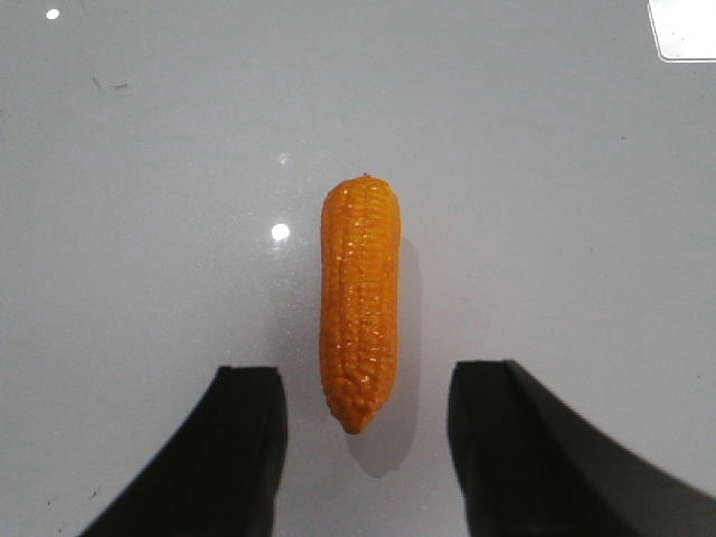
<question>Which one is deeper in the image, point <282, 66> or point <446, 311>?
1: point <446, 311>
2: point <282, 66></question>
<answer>2: point <282, 66></answer>
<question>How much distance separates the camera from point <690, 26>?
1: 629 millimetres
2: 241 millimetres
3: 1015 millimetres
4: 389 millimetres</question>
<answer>4: 389 millimetres</answer>
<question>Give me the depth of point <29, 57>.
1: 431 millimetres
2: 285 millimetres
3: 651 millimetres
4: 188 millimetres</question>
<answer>1: 431 millimetres</answer>
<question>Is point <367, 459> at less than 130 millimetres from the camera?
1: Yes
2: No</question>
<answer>2: No</answer>
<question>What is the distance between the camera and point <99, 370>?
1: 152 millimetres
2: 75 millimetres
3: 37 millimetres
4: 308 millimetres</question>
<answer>4: 308 millimetres</answer>
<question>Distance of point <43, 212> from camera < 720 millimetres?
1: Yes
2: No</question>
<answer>1: Yes</answer>
